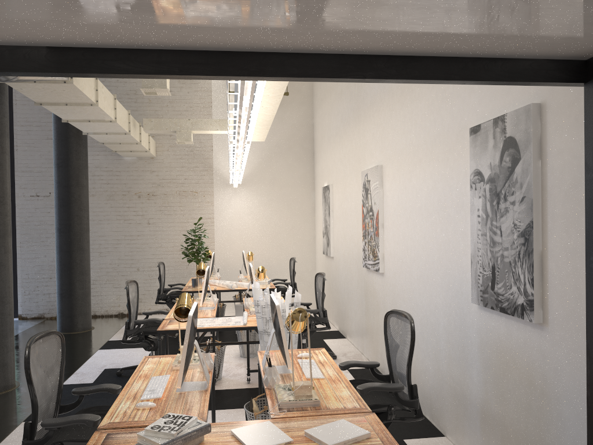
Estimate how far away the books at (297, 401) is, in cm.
288.2
